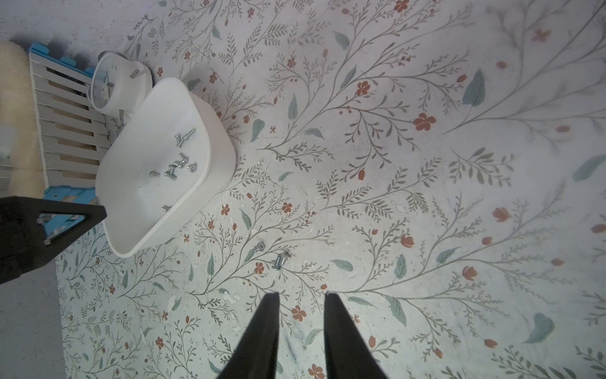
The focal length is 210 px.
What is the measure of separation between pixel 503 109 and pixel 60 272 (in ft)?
2.903

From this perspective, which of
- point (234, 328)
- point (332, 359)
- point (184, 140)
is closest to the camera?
point (332, 359)

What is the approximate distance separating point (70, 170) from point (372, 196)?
20.17 inches

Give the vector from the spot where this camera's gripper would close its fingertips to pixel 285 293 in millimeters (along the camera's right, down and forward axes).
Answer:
(-19, 79, 178)

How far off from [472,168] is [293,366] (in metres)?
0.291

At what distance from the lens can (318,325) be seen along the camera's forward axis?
0.254 metres

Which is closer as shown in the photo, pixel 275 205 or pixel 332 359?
pixel 332 359

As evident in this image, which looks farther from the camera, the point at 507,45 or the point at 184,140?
the point at 184,140

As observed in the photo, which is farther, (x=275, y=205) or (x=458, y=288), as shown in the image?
(x=275, y=205)

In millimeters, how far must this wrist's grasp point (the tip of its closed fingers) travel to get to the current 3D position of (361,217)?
162

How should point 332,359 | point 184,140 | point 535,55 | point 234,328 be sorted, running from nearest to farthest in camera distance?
point 332,359 → point 535,55 → point 234,328 → point 184,140

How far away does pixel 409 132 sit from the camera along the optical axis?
0.737ft

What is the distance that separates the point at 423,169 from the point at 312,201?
12.5 centimetres

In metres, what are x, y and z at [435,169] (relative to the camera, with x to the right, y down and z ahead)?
(0.136, -0.015, 0.214)

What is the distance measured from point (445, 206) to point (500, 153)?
0.063 m

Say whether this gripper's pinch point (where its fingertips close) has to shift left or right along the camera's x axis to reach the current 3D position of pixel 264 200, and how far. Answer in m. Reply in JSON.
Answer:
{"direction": "left", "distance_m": 0.051}

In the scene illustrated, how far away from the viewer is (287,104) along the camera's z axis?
0.288 meters

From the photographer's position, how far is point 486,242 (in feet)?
0.636

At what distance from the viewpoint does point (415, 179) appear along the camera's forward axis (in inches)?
8.68

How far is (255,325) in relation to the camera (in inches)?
2.90

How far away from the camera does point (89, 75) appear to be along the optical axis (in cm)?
48.1

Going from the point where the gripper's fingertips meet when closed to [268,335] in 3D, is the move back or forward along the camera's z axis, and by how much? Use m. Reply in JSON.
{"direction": "back", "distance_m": 0.024}

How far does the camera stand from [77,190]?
372 mm

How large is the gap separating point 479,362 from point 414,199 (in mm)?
146

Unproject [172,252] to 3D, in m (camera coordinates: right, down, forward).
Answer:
(-0.221, 0.108, 0.365)

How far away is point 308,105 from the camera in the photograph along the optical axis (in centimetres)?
27.4

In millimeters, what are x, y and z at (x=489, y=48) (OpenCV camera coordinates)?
(180, -121, 201)
